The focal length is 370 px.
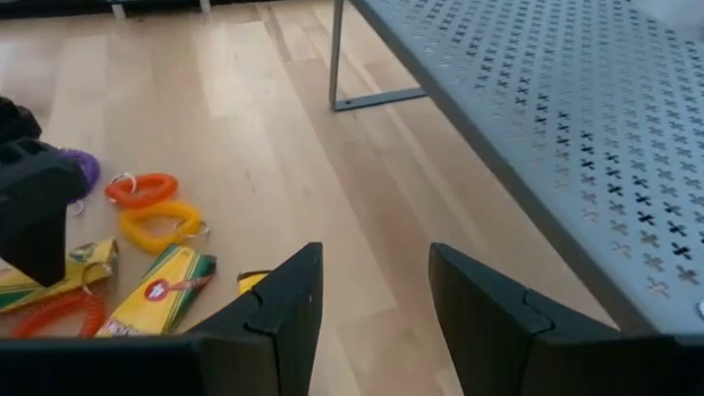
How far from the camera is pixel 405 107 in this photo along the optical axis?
0.406 m

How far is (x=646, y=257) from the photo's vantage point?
0.451 feet

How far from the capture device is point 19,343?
0.034m

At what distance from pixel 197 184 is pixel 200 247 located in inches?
2.49

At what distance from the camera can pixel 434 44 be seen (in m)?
0.224

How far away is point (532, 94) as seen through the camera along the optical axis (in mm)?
200

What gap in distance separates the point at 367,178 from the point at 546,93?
0.165 metres

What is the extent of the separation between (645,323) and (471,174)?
238mm

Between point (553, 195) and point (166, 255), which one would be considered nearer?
point (553, 195)

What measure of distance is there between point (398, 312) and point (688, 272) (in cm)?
16.0

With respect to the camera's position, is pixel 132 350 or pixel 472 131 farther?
pixel 472 131

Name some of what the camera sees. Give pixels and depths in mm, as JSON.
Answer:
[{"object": "grey shelf", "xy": [553, 119], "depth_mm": 187}]

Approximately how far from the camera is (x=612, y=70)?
0.226 metres

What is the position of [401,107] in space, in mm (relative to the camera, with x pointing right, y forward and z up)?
(55, 405, 100)

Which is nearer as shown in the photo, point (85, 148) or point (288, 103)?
point (85, 148)

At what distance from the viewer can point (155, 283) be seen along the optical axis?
0.771 feet

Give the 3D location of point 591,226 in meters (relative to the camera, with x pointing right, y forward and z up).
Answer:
(0.093, 0.144, -0.011)

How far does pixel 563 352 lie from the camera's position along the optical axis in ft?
0.172
